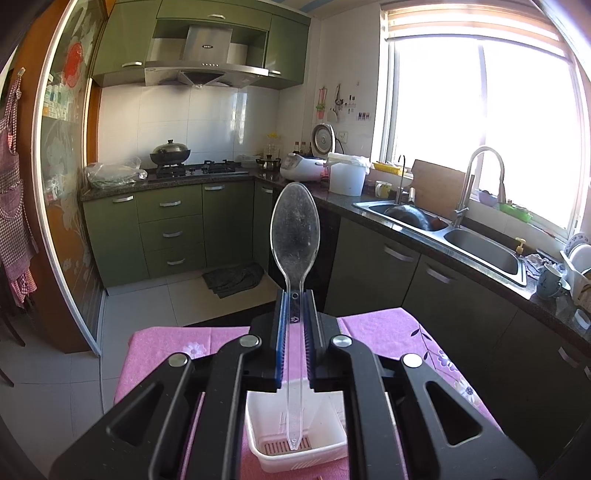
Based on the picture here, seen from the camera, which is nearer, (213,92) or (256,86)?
(213,92)

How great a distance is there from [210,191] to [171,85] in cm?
107.7

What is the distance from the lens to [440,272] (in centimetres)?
61.4

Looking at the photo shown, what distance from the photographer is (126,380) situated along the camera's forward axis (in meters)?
0.235

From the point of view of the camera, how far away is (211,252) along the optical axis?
1.673 meters

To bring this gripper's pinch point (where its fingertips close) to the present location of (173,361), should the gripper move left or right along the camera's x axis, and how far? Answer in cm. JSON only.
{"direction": "left", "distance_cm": 4.2}

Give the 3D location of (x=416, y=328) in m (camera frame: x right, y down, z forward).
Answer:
(0.267, 0.187, 0.417)

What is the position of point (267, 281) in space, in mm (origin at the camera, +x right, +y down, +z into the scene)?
(-205, 313, 1763)

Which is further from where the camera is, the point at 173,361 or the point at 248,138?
the point at 248,138

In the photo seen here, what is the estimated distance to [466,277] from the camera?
21.06 inches

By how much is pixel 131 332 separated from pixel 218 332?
1.167m

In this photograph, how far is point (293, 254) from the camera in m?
0.133

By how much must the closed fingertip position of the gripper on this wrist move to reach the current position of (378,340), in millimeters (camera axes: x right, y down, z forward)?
(166, 156, 260)

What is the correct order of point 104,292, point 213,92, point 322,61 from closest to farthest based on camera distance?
1. point 104,292
2. point 322,61
3. point 213,92

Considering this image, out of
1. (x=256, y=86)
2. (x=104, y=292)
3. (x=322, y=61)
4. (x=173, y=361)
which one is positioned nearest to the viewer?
(x=173, y=361)

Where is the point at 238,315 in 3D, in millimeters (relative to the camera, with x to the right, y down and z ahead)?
(-356, 475, 1381)

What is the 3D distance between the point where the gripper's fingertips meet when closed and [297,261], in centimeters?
2.4

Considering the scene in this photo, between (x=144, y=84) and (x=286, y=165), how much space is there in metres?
1.450

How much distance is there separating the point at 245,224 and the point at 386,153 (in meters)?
1.187

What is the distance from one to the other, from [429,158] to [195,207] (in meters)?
1.587

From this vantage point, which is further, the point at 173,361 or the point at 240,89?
the point at 240,89

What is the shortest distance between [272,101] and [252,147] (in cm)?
53.1

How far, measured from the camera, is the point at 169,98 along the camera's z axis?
56.04 inches

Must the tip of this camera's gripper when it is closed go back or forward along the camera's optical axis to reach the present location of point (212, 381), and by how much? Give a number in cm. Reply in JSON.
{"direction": "back", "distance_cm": 7.3}

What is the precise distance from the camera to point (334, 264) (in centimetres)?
106.5

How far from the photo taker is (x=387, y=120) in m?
1.330

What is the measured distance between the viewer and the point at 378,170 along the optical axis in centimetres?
134.6
